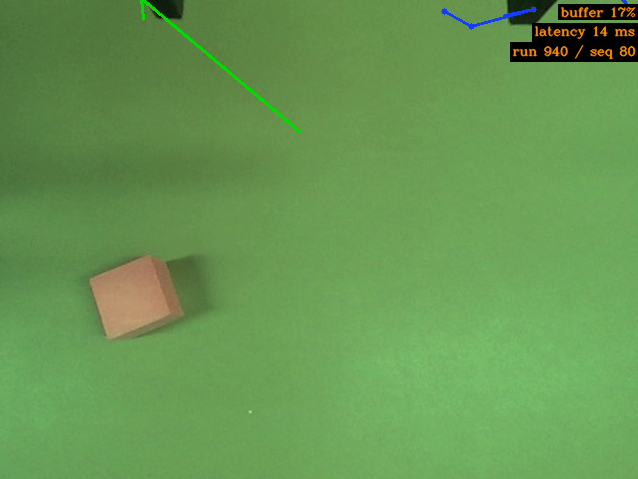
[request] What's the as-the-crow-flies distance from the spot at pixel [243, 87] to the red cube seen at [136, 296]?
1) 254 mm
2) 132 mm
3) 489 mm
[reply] 1)
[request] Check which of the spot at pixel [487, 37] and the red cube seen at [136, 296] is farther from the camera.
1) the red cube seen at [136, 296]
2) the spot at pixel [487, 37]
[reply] 2)
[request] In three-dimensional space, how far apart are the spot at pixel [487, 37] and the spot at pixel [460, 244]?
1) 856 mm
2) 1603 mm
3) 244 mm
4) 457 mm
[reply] 3)
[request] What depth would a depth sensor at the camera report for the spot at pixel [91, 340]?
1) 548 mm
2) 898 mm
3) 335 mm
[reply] 1)
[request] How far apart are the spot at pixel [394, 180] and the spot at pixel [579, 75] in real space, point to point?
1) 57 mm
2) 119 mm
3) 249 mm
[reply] 3)
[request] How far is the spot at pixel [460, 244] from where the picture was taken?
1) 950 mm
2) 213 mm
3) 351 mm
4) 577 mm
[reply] 4)
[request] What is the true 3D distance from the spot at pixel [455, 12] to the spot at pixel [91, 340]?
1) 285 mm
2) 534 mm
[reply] 2)
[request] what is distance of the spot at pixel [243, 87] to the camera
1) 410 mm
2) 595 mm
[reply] 2)
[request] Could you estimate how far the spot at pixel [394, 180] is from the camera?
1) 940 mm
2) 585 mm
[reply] 2)
